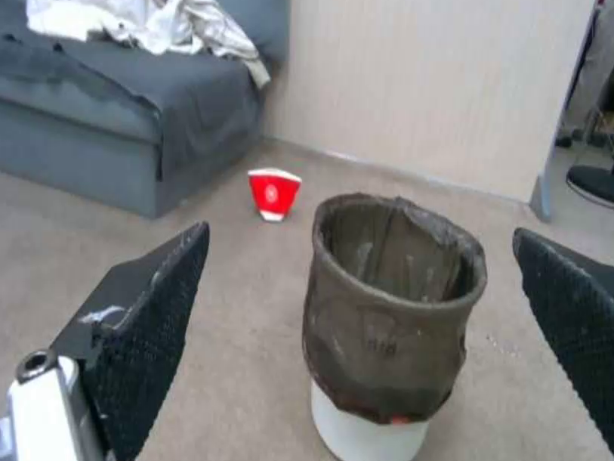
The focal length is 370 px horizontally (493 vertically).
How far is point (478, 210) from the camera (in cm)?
145.6
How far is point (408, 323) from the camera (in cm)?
44.9
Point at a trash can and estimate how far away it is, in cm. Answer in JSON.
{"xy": [396, 283], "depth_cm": 66.7}
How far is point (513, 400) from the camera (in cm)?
71.8
